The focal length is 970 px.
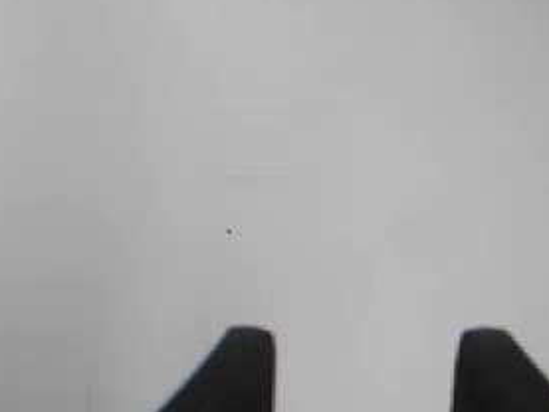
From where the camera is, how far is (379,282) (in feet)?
1.35

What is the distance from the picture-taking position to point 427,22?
1.614ft

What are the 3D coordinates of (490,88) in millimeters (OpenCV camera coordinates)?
(106, -58, 472)

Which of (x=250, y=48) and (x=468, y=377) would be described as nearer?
(x=468, y=377)

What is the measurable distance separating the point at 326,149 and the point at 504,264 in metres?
0.10

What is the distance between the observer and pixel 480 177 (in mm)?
443

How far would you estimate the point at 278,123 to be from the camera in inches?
17.87

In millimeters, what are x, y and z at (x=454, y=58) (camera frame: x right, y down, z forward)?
(90, -74, 480)

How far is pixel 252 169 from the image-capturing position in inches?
17.31

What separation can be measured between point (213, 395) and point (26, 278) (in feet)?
1.06

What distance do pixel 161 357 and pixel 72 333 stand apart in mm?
37

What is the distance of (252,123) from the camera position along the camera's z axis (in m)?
0.45

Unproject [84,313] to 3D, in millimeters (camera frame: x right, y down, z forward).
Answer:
(-76, 43, 401)

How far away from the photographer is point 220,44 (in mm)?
476

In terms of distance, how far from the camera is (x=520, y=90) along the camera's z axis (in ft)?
1.55

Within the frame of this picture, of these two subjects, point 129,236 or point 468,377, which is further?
point 129,236

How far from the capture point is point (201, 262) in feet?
1.36

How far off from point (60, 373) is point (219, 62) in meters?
0.17

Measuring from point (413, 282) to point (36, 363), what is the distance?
0.507 ft
